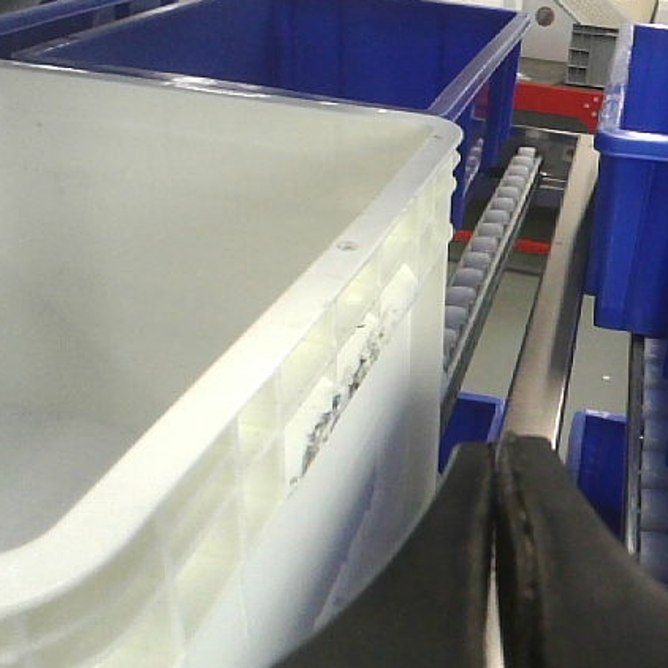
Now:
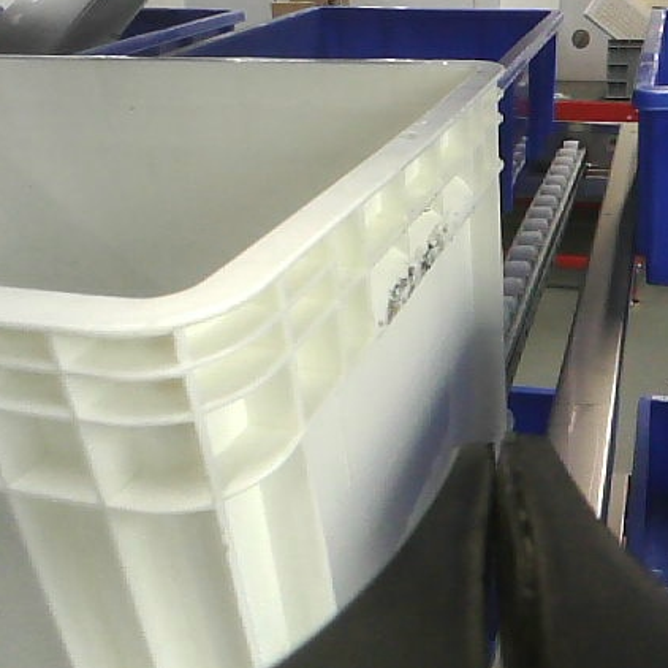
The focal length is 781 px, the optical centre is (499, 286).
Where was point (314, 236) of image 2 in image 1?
[212, 437]
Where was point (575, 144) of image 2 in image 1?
[531, 152]
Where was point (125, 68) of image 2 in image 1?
[36, 79]
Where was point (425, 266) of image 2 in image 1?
[353, 387]
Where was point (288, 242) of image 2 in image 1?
[178, 453]
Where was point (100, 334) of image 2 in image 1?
out of view
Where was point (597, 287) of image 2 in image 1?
[542, 328]
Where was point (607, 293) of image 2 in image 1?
[552, 336]
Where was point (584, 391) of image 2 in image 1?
hidden
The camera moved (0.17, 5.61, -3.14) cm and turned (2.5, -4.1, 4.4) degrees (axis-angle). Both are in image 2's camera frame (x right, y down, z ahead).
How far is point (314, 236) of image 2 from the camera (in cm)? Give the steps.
Match in image 1: (212, 437)
Lens distortion: small
With the camera's turn undone = (212, 437) rotated by (-2.5, 4.1, -4.4) degrees = (285, 488)
Shift in y = 488 − 236 = 252 px
Pixels from centre = 488 − 286 = 202 px
Depth = (focal length × move down − pixels from centre × move ahead) ÷ shift = (781 × 5.61 − 202 × (-3.14)) ÷ 252 = (4381.41 − (-634.28)) ÷ 252 = 5015.69 ÷ 252 = 19.9 cm
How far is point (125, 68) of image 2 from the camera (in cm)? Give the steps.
Match in image 1: (36, 79)
Lens distortion: small
With the camera's turn undone = (36, 79) rotated by (-2.5, 4.1, -4.4) degrees = (100, 154)
Shift in y = 154 − 68 = 86 px
Pixels from centre = 154 − 286 = -132 px
Depth = (focal length × move down − pixels from centre × move ahead) ÷ shift = (781 × 5.61 − (-132) × (-3.14)) ÷ 86 = (4381.41 − 414.48) ÷ 86 = 3966.93 ÷ 86 = 46.1 cm
